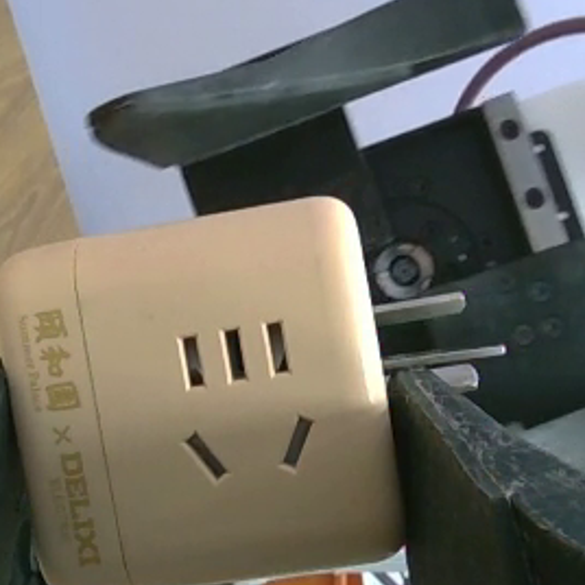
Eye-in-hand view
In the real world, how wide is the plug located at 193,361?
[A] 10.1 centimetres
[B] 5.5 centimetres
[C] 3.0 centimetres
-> B
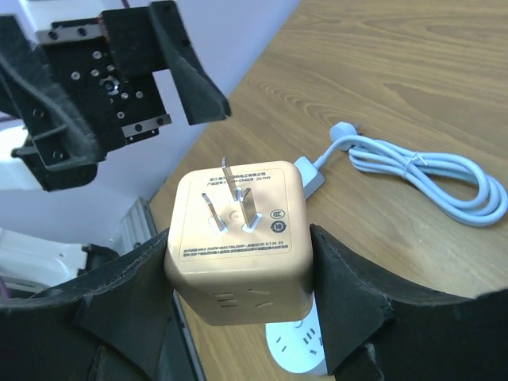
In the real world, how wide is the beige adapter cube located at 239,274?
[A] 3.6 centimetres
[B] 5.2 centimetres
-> B
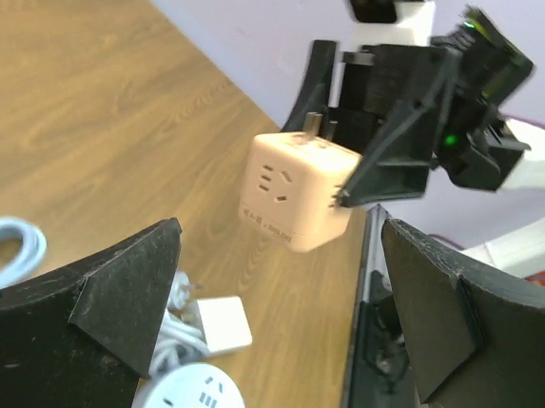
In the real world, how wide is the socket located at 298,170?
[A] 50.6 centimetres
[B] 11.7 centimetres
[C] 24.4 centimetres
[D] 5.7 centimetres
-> D
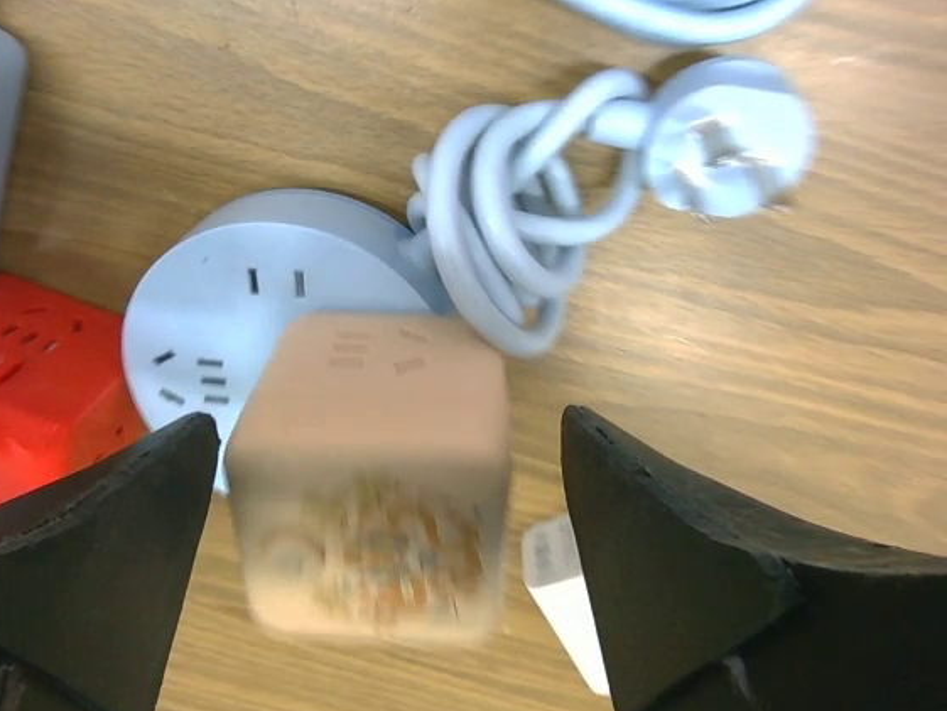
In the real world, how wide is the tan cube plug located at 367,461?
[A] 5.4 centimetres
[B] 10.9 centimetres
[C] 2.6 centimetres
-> A
